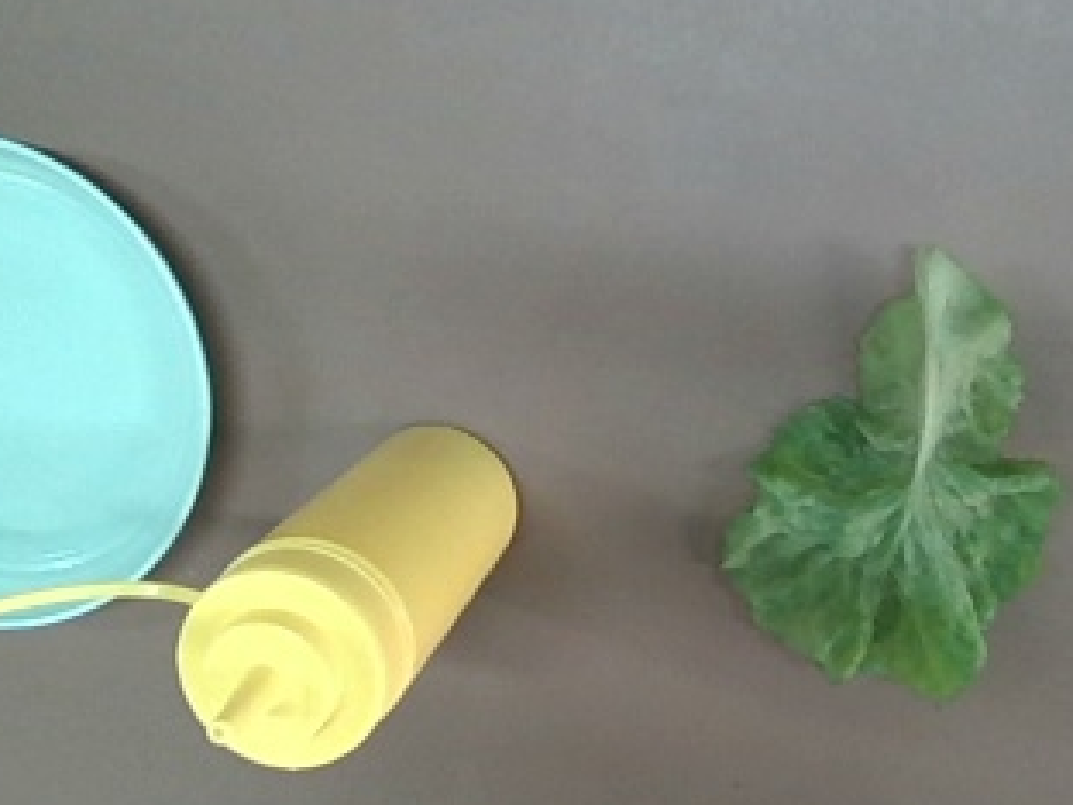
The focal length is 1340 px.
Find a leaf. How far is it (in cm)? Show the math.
Position in the image: (882, 545)
Opposite edges: (806, 654), (1013, 358)
Apparent span = √((1013 - 806)² + (654 - 358)²) = 361 px
Real span ≈ 14.0 cm
Distance from the camera = focal length · real span / apparent span = 1340 · 14.0 / 361 = 52.0 cm
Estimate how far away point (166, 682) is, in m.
0.56
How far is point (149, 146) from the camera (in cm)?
51.1
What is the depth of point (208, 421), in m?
0.51
